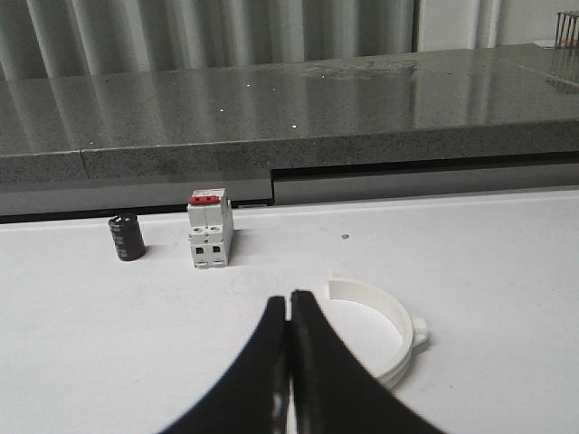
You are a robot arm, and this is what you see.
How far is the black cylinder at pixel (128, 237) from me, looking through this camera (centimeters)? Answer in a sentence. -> The distance from the camera to the black cylinder at pixel (128, 237) is 48.4 cm.
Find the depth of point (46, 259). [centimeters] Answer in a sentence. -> As far as I can tell, point (46, 259) is 51.4 cm from the camera.
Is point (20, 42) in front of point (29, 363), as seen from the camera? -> no
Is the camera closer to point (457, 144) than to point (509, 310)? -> no
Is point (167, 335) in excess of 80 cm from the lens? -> no
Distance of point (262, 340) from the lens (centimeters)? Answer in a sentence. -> Along the camera's viewing axis, point (262, 340) is 8.8 cm out.
